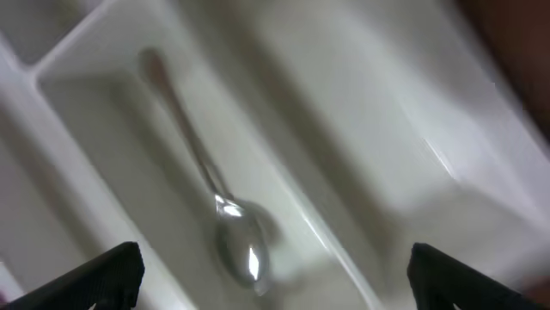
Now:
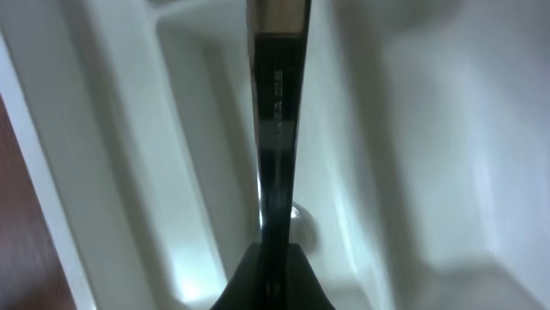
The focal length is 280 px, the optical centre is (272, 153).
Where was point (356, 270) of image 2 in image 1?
[327, 245]
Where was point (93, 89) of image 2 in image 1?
[28, 166]
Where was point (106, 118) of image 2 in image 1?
[48, 188]
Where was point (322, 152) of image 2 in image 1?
[247, 143]
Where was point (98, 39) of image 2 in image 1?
[17, 120]
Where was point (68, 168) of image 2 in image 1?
[17, 245]
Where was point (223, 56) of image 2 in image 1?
[125, 91]
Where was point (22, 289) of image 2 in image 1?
out of view
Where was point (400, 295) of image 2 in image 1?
[372, 253]
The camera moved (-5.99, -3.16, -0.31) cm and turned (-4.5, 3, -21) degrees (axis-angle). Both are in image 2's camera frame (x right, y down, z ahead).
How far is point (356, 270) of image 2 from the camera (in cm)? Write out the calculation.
Match in image 1: (327, 245)
Lens distortion: small
Without the rotation = (327, 245) rotated by (4.5, -3, 21) degrees = (280, 232)
Shift in x = 280 - 356 = -76 px
Pixels from centre = 280 - 272 = 8 px
Depth = (focal length · move right - pixels from centre · move ahead) / shift = (280 · (-5.99) - 8 · (-0.31)) / (-76) = (-1677.2 - (-2.48)) / (-76) = -1674.72 / (-76) = 22.0 cm
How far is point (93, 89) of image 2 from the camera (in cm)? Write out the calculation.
Match in image 1: (28, 166)
Lens distortion: small
Without the rotation = (28, 166) rotated by (4.5, -3, 21) degrees = (15, 48)
Shift in x = 15 - 93 = -78 px
Pixels from centre = 15 - 272 = -257 px
Depth = (focal length · move right - pixels from centre · move ahead) / shift = (280 · (-5.99) - (-257) · (-0.31)) / (-78) = (-1677.2 - 79.67) / (-78) = -1756.87 / (-78) = 22.5 cm
